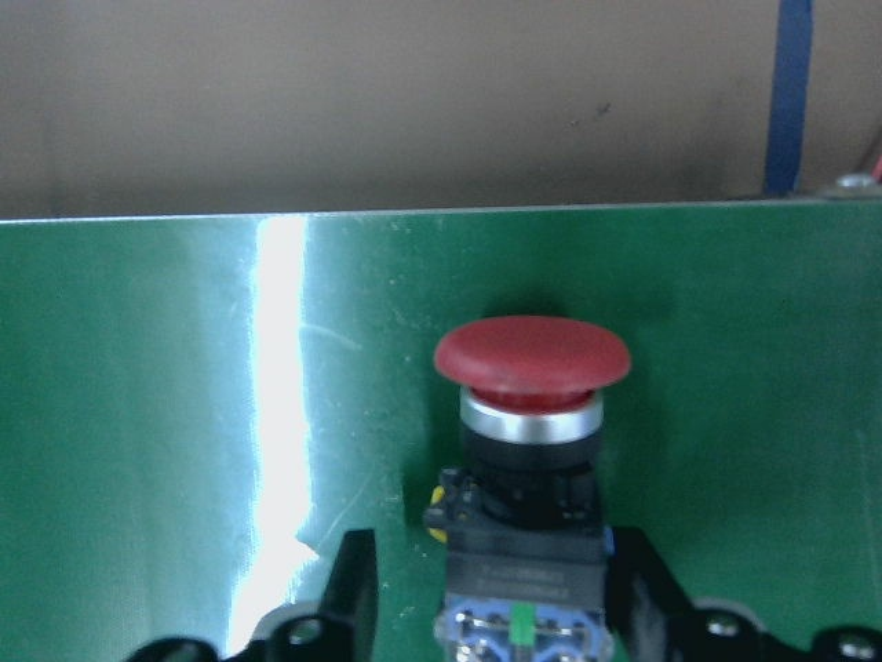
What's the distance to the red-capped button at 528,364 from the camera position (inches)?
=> It's about 5.1in away.
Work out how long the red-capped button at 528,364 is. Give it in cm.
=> It's about 4.1cm long.
